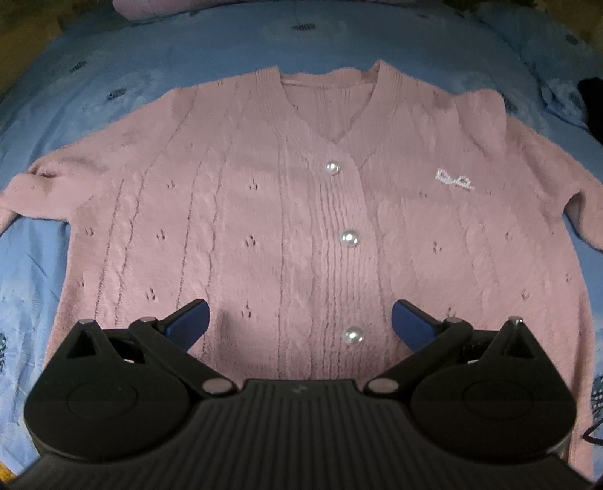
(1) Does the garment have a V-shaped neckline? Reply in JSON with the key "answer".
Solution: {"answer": "yes"}
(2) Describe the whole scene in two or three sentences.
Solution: A pink knitted cardigan with pearl-like buttons is laid out on a blue patterned cloth, its sleeves spread to either side. A black gripper with two blue-padded fingers reaches in from the bottom of the view, over the lower part of the garment.
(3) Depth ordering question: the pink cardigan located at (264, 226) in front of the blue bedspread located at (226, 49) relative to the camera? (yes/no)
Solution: Yes
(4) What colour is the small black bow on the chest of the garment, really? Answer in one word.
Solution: White
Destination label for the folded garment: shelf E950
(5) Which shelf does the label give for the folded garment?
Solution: The label gives shelf E950.
